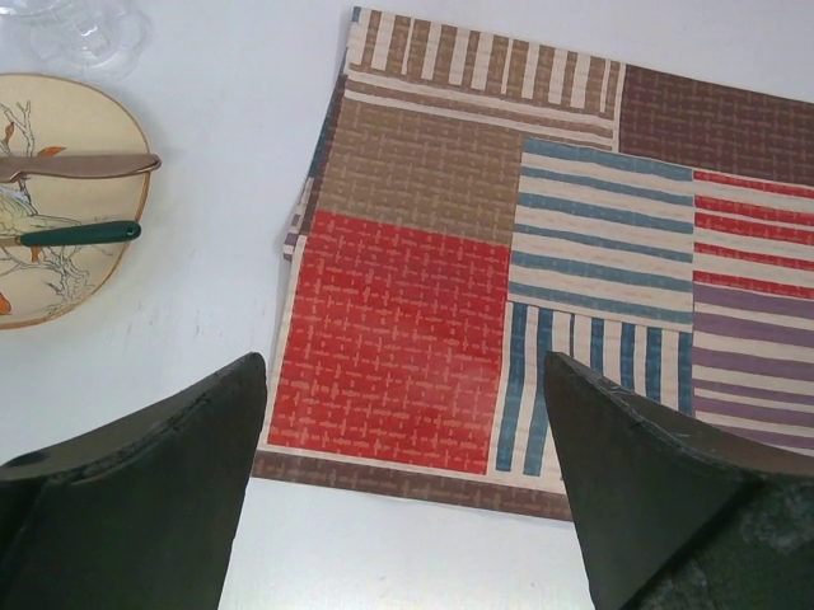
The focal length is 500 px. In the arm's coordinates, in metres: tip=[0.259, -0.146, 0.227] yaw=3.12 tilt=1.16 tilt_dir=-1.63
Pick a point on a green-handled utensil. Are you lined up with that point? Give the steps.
Green-handled utensil: pixel (78, 234)
Spot straight below the gripper: (384, 414)
Offset right in the picture ≈ -0.215 m
Offset up in the picture ≈ 0.120 m
Picture right, in the arm's axes = (cos(yaw), sin(yaw)) = (cos(3.12), sin(3.12)) = (-1.000, 0.022)
Picture up, in the arm's axes = (-sin(yaw), cos(yaw)) = (-0.022, -1.000)
Move = offset right · picture right + offset up · picture up = -0.215 · (-1.000, 0.022) + 0.120 · (-0.022, -1.000) = (0.212, -0.125) m
Goal = tip + move = (0.259, -0.146) + (0.212, -0.125) = (0.471, -0.271) m
Length of the move = √(0.212² + (-0.125)²) = 0.246 m
Lined up (within 0.02 m)? 0.246 ≥ 0.02, so no
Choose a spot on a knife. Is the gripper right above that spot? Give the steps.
Knife: pixel (78, 165)
Spot straight below the gripper: (384, 414)
Offset right in the picture ≈ -0.227 m
Offset up in the picture ≈ 0.178 m
Picture right, in the arm's axes = (cos(yaw), sin(yaw)) = (cos(3.12), sin(3.12)) = (-1.000, 0.022)
Picture up, in the arm's axes = (-sin(yaw), cos(yaw)) = (-0.022, -1.000)
Move = offset right · picture right + offset up · picture up = -0.227 · (-1.000, 0.022) + 0.178 · (-0.022, -1.000) = (0.223, -0.183) m
Goal = tip + move = (0.259, -0.146) + (0.223, -0.183) = (0.482, -0.329) m
Length of the move = √(0.223² + (-0.183)²) = 0.288 m
Lined up (within 0.02 m)? 0.288 ≥ 0.02, so no
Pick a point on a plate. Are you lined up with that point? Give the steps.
Plate: pixel (96, 127)
Spot straight below the gripper: (384, 414)
Offset right in the picture ≈ -0.224 m
Offset up in the picture ≈ 0.215 m
Picture right, in the arm's axes = (cos(yaw), sin(yaw)) = (cos(3.12), sin(3.12)) = (-1.000, 0.022)
Picture up, in the arm's axes = (-sin(yaw), cos(yaw)) = (-0.022, -1.000)
Move = offset right · picture right + offset up · picture up = -0.224 · (-1.000, 0.022) + 0.215 · (-0.022, -1.000) = (0.219, -0.220) m
Goal = tip + move = (0.259, -0.146) + (0.219, -0.220) = (0.478, -0.366) m
Length of the move = √(0.219² + (-0.220)²) = 0.310 m
Lined up (within 0.02 m)? 0.310 ≥ 0.02, so no
